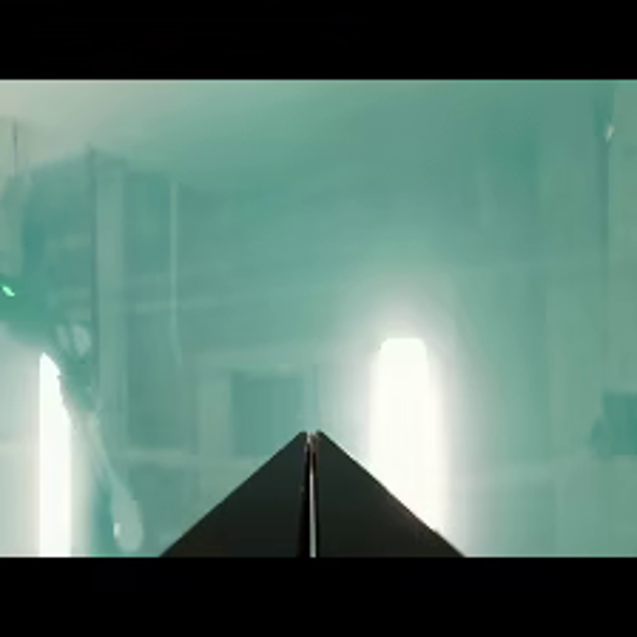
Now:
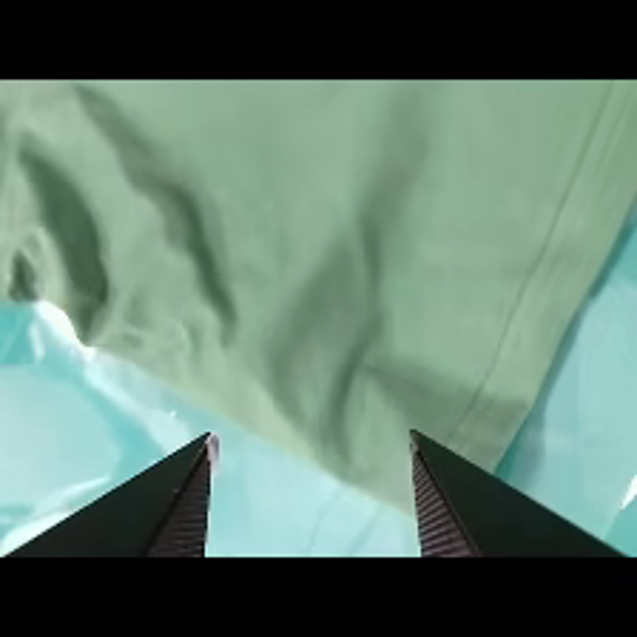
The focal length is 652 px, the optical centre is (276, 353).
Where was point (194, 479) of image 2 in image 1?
on the gripper
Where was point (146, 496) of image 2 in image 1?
on the gripper
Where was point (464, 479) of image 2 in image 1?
on the gripper
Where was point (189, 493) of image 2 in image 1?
on the gripper
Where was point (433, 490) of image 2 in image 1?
on the gripper
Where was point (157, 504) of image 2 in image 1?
on the gripper
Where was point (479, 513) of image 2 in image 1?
on the gripper
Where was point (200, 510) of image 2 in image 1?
on the gripper
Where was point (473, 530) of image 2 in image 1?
on the gripper
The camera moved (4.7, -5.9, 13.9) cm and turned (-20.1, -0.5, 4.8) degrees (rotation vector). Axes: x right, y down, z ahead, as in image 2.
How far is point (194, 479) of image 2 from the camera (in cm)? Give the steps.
Same point in image 1: it moves with the camera, so can't triangulate
Estimated depth ≈ 14.5 cm
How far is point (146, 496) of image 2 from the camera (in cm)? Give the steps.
Same point in image 1: it moves with the camera, so can't triangulate
Estimated depth ≈ 12.8 cm
